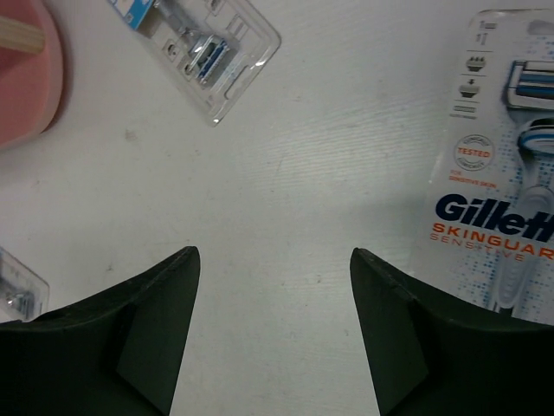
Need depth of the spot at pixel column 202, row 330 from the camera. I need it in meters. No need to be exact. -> around 0.37 meters
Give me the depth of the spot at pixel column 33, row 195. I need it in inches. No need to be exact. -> around 19 inches
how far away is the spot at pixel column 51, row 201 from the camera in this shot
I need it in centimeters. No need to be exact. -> around 46 centimeters
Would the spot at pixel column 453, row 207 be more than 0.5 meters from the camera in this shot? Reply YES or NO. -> NO
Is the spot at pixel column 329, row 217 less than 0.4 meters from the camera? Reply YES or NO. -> YES
